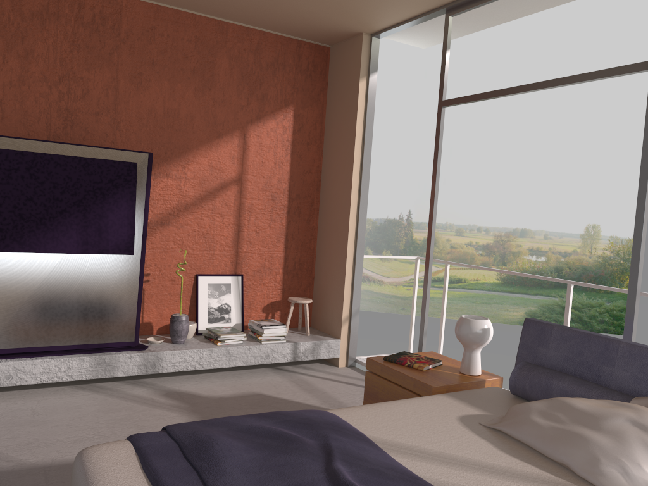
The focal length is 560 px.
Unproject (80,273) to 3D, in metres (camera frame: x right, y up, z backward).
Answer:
(-1.84, -0.23, -4.25)

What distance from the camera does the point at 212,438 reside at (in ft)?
6.69

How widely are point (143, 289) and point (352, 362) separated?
2.06m

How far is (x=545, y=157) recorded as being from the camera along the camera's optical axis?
2109cm

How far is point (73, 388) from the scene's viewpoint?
4.28 m

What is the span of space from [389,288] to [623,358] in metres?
19.6

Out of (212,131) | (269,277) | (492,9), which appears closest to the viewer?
(492,9)

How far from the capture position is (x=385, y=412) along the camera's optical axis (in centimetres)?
259

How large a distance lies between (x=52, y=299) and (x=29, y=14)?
2204mm

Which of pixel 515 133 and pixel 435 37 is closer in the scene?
pixel 435 37

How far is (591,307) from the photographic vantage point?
2107cm

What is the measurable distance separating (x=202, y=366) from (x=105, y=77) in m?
2.52

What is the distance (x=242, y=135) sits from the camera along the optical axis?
17.4ft

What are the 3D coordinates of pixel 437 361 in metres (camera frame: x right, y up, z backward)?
(0.71, -0.74, -3.51)

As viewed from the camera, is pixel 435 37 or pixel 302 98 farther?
pixel 302 98

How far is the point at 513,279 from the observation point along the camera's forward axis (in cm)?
2145

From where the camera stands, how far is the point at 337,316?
17.8 feet

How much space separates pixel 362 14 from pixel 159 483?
4.10 meters

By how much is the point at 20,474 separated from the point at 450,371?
2437mm

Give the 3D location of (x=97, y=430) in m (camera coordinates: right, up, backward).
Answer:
(-1.43, -1.18, -3.54)

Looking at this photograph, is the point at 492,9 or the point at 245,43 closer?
the point at 492,9

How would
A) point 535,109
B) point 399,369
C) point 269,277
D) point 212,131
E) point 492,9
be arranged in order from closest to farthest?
point 399,369, point 492,9, point 212,131, point 269,277, point 535,109

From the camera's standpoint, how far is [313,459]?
1.98 metres
